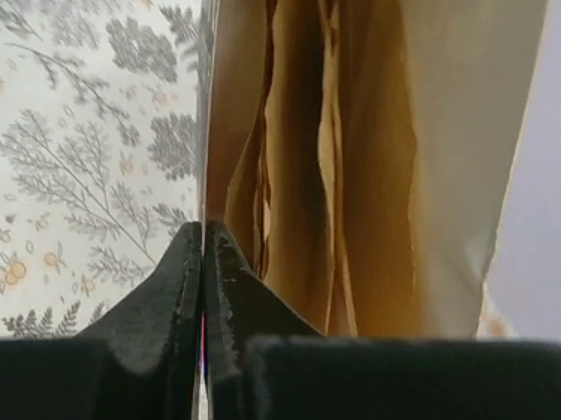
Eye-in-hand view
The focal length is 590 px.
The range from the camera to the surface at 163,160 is 480 millimeters.
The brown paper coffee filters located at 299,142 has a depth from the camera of 159 millimeters.
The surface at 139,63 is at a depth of 489 millimeters.
